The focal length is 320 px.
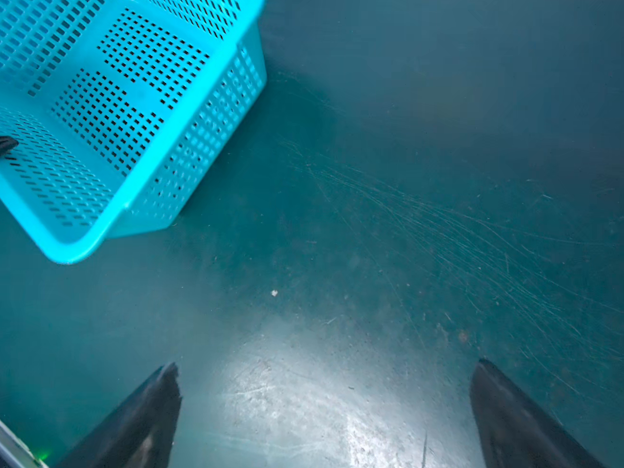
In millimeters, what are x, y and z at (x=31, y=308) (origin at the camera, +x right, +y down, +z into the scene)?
(-360, 88, 427)

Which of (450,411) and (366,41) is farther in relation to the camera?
(366,41)

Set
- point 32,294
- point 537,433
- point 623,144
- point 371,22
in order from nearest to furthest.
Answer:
point 537,433, point 623,144, point 371,22, point 32,294

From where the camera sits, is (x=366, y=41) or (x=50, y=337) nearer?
(x=366, y=41)

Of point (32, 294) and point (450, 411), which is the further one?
point (32, 294)

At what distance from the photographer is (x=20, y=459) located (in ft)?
1.312

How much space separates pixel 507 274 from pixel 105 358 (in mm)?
418

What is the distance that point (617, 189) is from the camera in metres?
0.233

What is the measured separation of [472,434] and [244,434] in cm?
19.5

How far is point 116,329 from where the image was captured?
0.376 m

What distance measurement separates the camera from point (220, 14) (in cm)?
30.3

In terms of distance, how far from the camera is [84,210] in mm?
288

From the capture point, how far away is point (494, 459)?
0.288 ft

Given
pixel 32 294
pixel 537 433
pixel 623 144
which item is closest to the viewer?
pixel 537 433

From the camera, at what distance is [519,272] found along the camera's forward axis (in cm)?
25.0

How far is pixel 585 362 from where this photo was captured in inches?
9.16

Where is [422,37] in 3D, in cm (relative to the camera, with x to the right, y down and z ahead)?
(10.7, -17.6, 29.1)

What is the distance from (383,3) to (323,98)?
0.356 feet

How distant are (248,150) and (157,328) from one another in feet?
0.671

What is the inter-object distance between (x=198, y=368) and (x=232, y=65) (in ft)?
0.897

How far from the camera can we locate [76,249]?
23.6 cm

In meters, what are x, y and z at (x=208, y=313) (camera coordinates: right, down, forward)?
(-0.106, 0.074, 0.339)

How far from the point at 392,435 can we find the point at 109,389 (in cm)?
30.4
